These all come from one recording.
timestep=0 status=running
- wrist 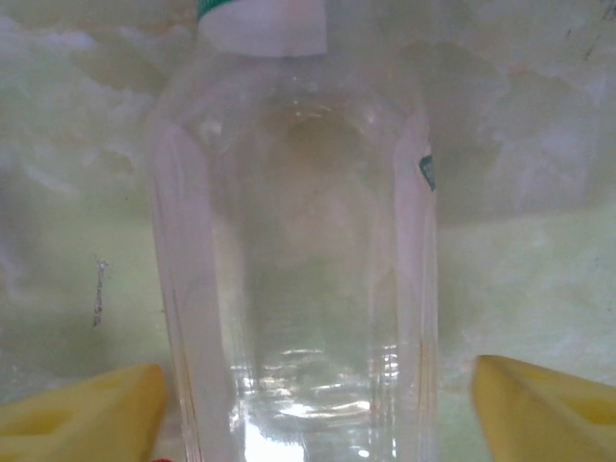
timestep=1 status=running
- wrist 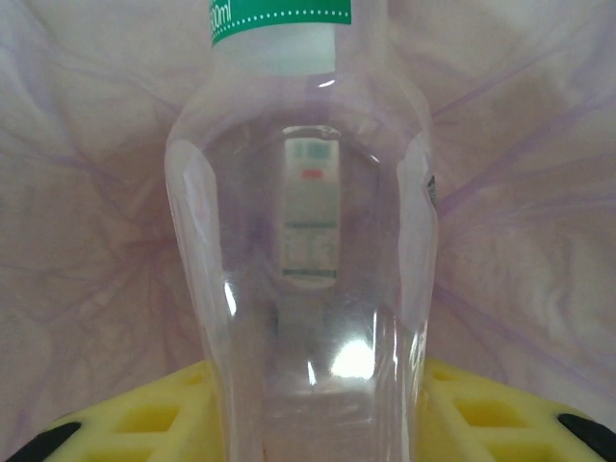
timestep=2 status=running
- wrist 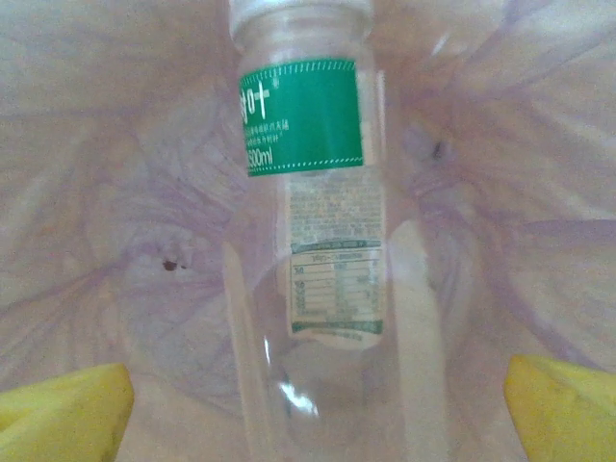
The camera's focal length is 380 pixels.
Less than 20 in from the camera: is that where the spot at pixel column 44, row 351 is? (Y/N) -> Y
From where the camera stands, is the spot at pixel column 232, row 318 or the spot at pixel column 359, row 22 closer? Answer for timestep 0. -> the spot at pixel column 359, row 22
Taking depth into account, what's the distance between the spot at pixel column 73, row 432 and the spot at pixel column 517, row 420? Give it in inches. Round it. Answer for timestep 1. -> 3 in
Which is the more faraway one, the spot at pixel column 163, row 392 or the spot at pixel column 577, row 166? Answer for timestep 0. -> the spot at pixel column 577, row 166
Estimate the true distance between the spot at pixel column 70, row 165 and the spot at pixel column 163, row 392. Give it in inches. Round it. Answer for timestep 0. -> 3 in
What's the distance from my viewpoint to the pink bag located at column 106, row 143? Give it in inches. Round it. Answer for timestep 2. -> 8 in
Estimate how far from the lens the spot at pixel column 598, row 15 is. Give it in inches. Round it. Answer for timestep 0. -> 4 in
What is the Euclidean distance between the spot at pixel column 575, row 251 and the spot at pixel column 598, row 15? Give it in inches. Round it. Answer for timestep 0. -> 3 in
